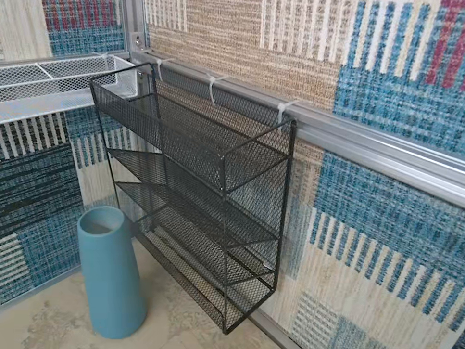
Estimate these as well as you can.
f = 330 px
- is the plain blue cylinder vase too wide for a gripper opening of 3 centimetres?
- Yes
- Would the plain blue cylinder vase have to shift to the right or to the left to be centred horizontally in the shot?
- Right
